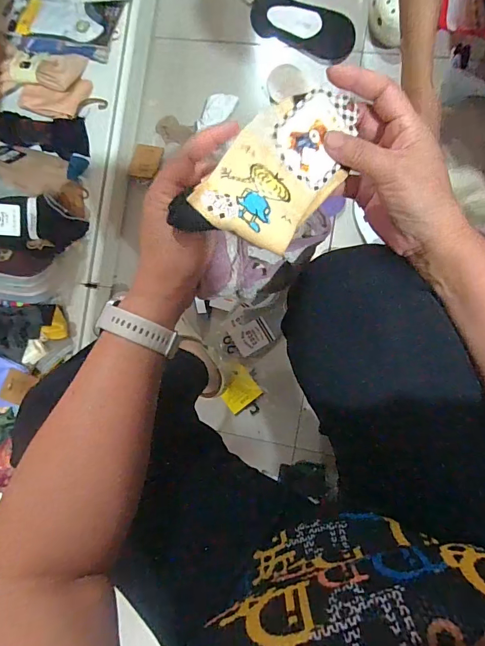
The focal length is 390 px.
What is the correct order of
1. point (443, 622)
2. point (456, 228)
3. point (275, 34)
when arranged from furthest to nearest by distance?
point (275, 34)
point (456, 228)
point (443, 622)

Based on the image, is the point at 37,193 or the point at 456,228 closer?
the point at 456,228

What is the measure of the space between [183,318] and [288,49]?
23.70 inches

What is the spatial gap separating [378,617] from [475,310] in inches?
8.62

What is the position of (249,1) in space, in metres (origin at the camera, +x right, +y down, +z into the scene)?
(0.016, -0.670, 0.813)

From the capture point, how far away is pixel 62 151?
755mm

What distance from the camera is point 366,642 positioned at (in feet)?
0.65

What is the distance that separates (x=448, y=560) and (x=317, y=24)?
939mm

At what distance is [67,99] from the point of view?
74.5cm

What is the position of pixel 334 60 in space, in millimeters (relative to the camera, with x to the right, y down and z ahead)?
(189, -534, 787)

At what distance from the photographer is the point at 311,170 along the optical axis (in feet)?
1.01

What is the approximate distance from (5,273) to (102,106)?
0.36 m

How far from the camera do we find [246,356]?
81.3 centimetres

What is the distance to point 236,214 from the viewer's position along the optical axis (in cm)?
28.4

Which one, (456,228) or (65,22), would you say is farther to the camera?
(65,22)

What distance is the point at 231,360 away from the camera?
0.81 metres

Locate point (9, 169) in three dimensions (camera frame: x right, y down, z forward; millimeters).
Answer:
(-427, -283, 742)

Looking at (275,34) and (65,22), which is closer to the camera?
(65,22)

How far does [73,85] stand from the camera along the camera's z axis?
2.445 feet

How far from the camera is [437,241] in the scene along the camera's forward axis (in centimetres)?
29.5

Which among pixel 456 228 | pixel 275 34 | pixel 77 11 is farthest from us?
pixel 275 34

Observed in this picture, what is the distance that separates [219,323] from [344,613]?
62.9 centimetres

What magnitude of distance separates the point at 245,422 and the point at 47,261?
500 millimetres
